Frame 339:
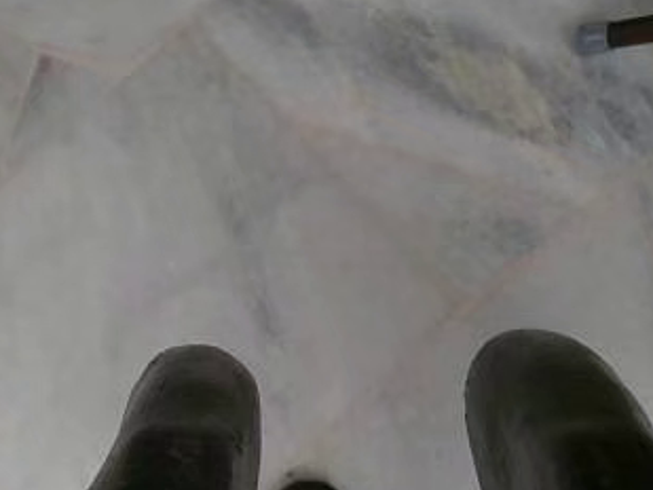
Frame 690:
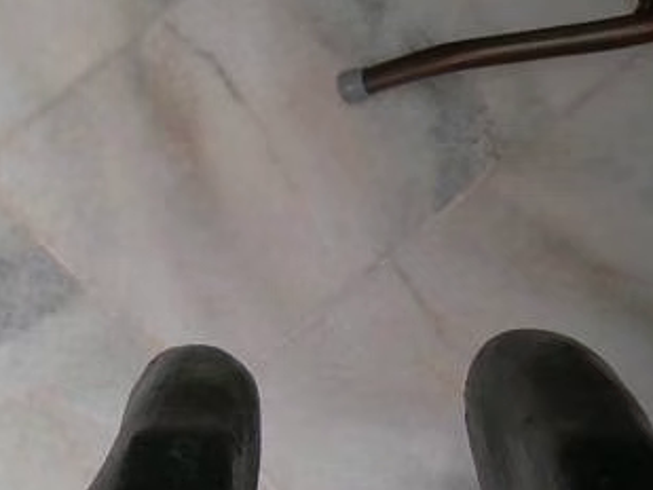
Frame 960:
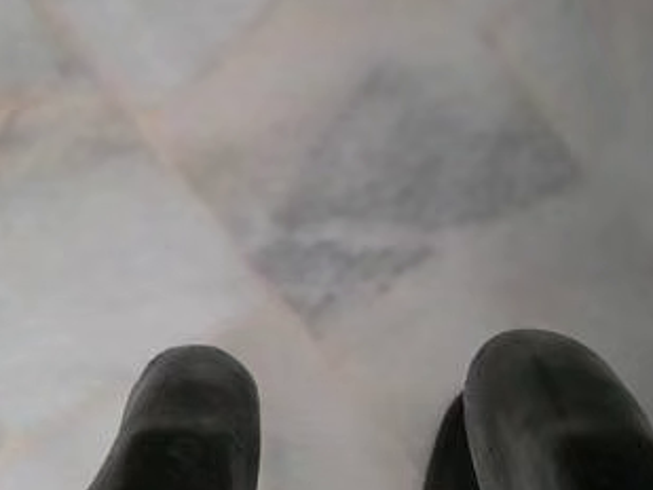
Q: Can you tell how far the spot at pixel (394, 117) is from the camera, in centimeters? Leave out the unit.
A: 66.3
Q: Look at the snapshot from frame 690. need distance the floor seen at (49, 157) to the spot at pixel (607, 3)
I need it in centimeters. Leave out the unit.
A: 48.2
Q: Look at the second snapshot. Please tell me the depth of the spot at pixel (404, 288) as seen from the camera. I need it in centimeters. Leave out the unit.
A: 68.2
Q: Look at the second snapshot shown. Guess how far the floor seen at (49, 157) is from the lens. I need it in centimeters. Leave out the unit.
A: 69.4
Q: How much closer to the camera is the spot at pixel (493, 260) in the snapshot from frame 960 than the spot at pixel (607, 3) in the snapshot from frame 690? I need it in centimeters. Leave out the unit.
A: 10.4
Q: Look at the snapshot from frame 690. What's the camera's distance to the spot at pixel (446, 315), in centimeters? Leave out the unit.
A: 67.9
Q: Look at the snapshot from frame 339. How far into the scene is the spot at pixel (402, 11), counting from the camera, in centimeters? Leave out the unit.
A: 72.6
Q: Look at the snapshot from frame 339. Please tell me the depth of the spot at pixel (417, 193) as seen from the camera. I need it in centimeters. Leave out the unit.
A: 69.7
